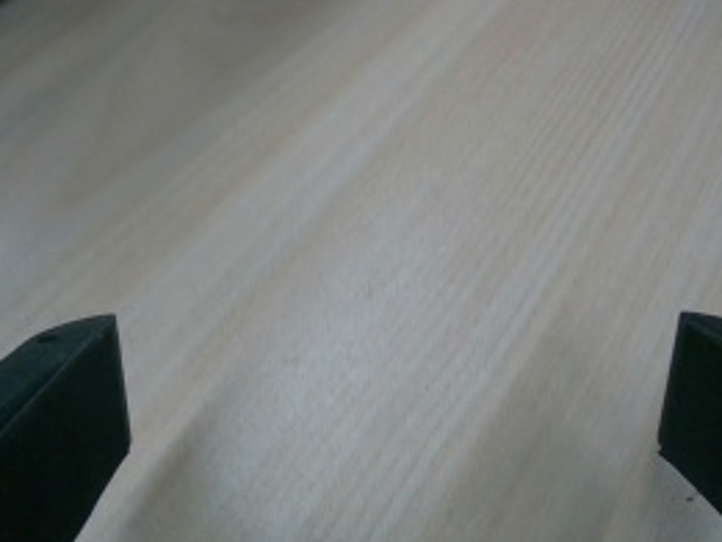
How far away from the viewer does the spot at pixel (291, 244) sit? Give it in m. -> Its depth is about 0.151 m.
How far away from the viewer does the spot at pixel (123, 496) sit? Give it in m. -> Its depth is about 0.117 m.
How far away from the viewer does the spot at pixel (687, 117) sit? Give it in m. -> Its depth is about 0.176 m.
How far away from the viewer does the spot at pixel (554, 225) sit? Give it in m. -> Its depth is about 0.154 m.
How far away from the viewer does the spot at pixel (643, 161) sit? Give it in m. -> Its depth is about 0.167 m.
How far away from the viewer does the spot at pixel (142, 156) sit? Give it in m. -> Its depth is about 0.169 m.
